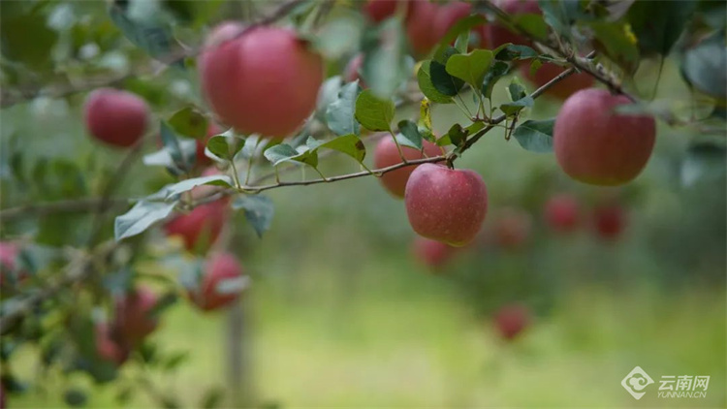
Which is closer: the green leaf at [143, 33], the ripe red apple at [260, 78]? Reply in plain English.

In this photo, of the green leaf at [143, 33] and the ripe red apple at [260, 78], the one closer to the camera is the ripe red apple.

How far back from the lens is the spot at [441, 193]? Reply in plain English.

The depth of the spot at [441, 193] is 0.702 m.

Depth reading at the spot at [468, 213]? Reply in plain English.

The distance from the camera to the spot at [468, 213] comes out to 0.716 m.

What distance is the spot at [444, 179] from the camera at? Reply in plain English.

The camera sees the spot at [444, 179] at a depth of 0.706 m.

How far off is the spot at [86, 35] from whoever took this picture? Reply in plain English.

In camera coordinates, the spot at [86, 35] has a depth of 1.059 m.

